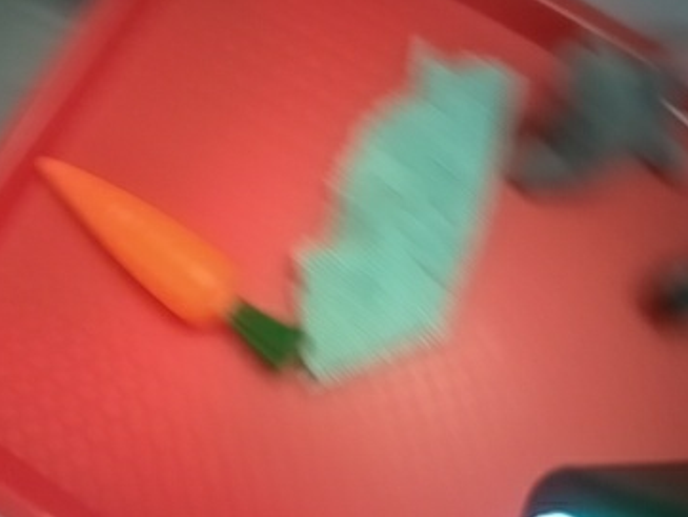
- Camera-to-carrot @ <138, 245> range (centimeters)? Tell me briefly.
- The depth is 22.9 cm.
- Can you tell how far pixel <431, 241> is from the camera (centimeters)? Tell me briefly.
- Its depth is about 25.2 cm.
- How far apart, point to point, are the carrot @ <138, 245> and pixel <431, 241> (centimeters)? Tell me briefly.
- Around 11.2 cm.
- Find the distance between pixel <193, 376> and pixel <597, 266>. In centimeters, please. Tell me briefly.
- Around 16.5 cm, point to point.
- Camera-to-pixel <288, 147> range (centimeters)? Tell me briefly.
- Depth: 25.9 cm.
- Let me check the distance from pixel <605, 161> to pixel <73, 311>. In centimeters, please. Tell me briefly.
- It comes to 21.8 cm.
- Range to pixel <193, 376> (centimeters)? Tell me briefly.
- Depth: 23.1 cm.
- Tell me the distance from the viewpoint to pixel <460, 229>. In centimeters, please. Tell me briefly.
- 25.5 cm from the camera.
